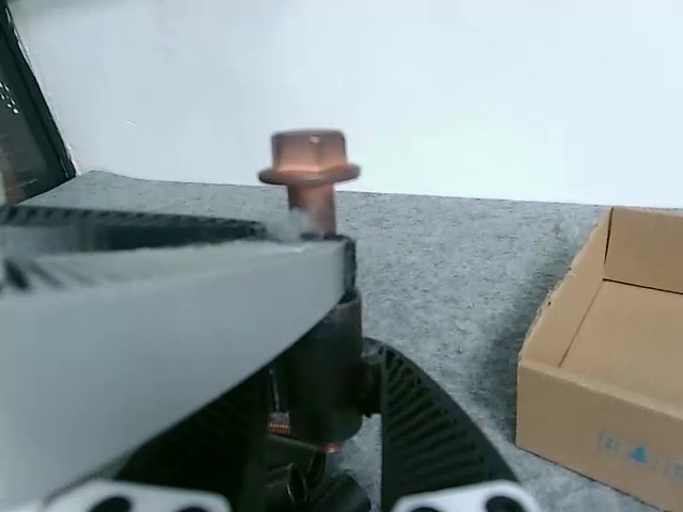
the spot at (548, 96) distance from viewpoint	381mm.
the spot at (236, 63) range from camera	473mm.
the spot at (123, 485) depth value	72mm.
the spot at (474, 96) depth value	402mm.
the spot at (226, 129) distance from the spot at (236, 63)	73mm.
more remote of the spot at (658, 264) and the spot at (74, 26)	The spot at (74, 26).
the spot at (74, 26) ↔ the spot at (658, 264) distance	603mm.
